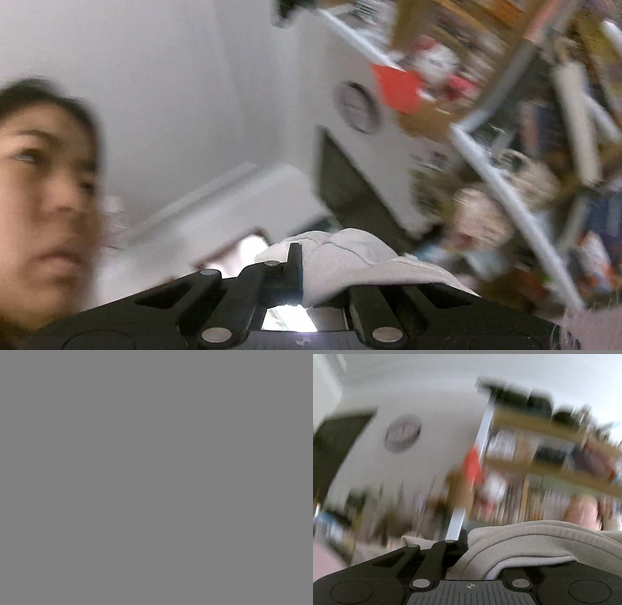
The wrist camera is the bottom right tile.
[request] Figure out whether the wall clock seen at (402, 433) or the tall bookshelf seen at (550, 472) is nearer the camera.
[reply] The tall bookshelf.
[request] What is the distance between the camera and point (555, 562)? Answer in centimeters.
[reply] 6.7 cm.
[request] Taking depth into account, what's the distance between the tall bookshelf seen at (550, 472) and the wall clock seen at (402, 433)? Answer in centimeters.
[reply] 116.8 cm.
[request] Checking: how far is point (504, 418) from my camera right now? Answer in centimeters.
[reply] 88.1 cm.
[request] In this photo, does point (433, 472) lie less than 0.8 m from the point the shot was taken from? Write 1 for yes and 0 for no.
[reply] 0
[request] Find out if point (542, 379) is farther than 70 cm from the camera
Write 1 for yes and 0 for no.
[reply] 1
